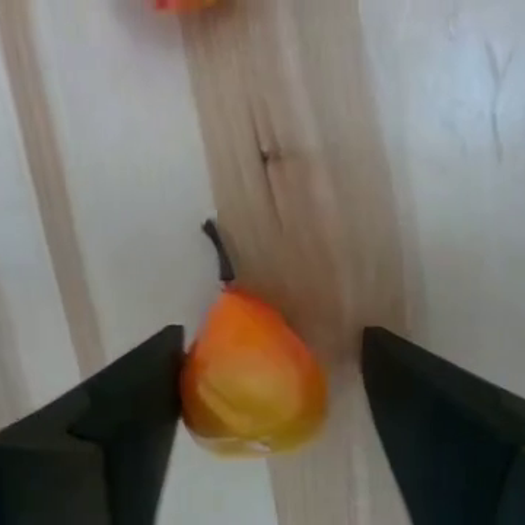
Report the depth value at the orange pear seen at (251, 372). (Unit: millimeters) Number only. 90
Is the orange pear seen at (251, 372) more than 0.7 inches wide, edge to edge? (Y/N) Y
